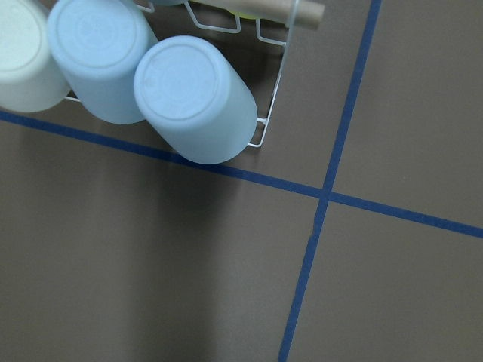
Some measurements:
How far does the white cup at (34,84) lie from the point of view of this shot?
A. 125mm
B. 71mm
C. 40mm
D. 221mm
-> D. 221mm
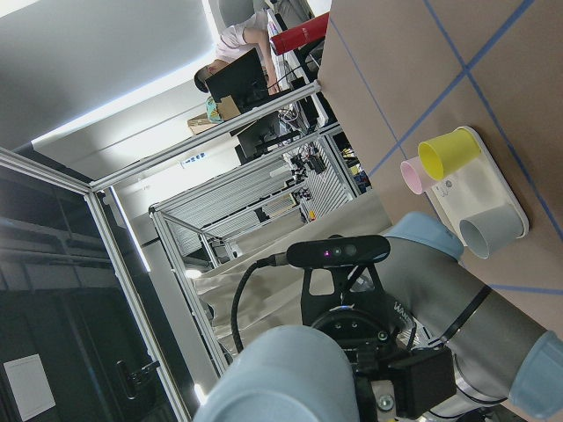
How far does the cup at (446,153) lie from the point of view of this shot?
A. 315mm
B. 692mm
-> B. 692mm
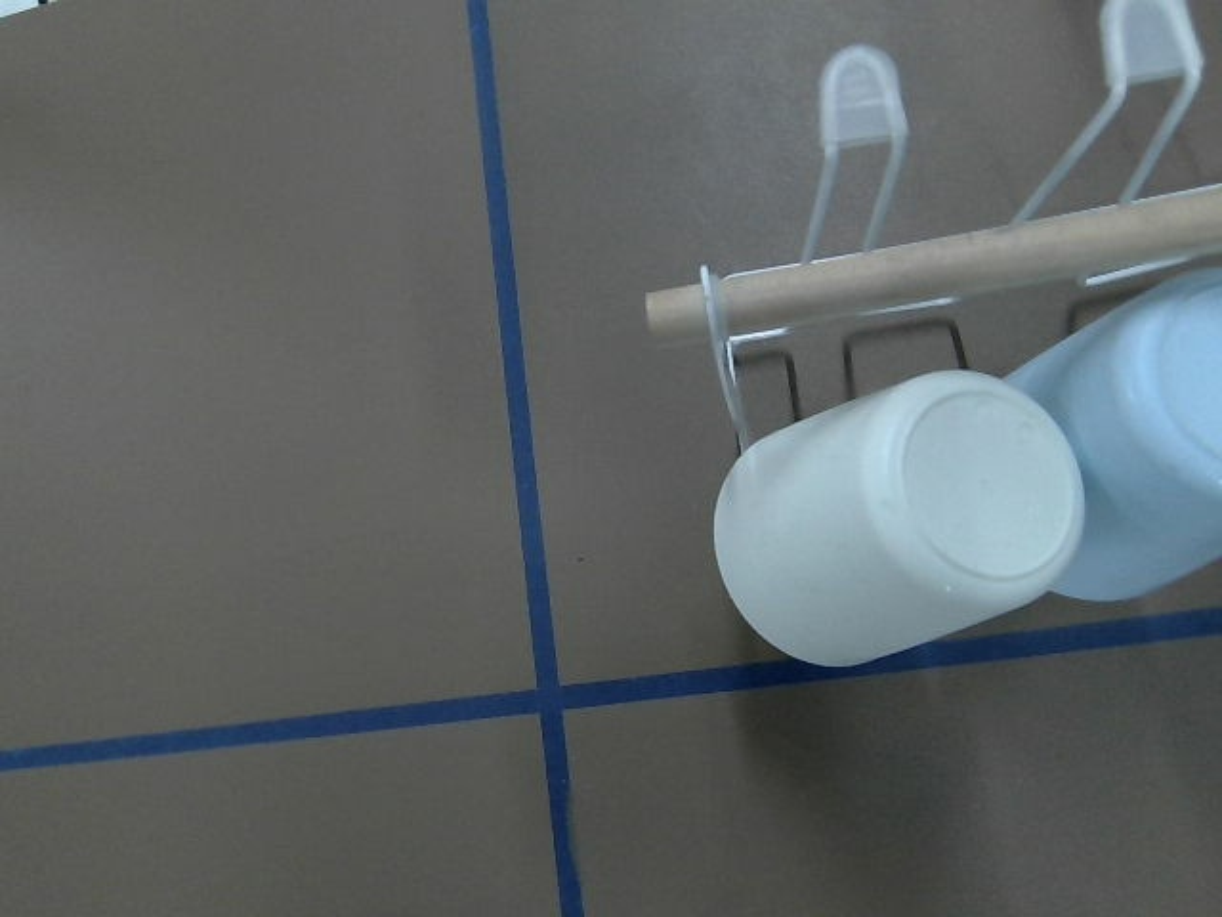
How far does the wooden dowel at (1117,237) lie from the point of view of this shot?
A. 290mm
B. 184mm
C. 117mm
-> B. 184mm
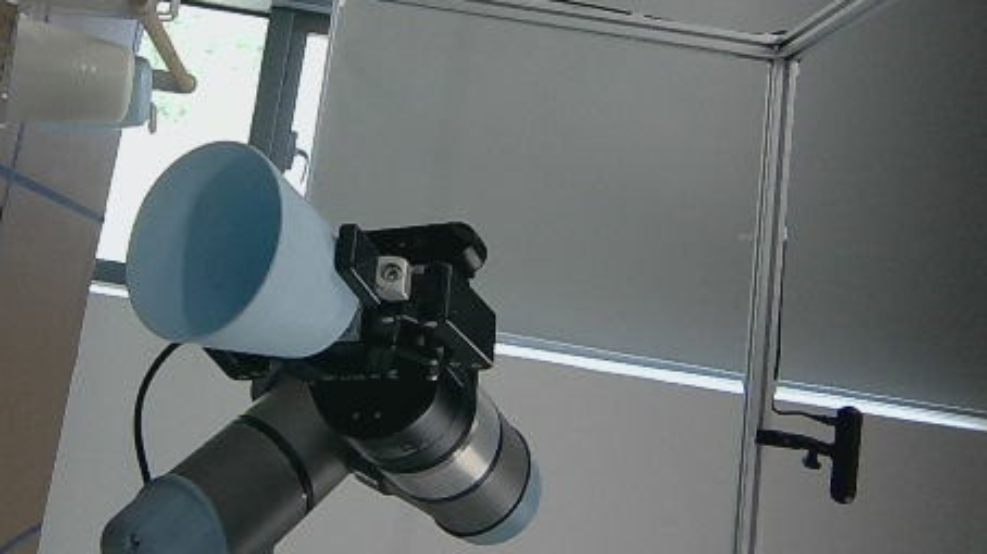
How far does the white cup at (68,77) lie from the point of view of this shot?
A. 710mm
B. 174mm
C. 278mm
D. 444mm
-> A. 710mm
